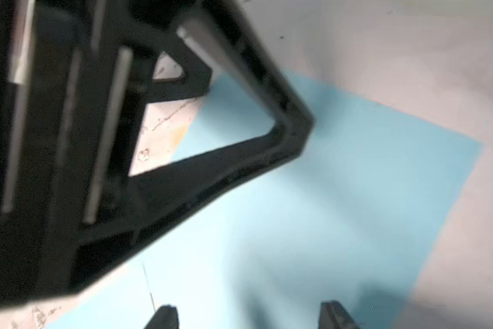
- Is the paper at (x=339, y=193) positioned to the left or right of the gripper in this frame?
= right
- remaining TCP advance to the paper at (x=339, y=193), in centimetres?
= 3.4
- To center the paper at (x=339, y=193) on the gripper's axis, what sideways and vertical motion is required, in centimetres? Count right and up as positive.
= (3.8, 2.0)
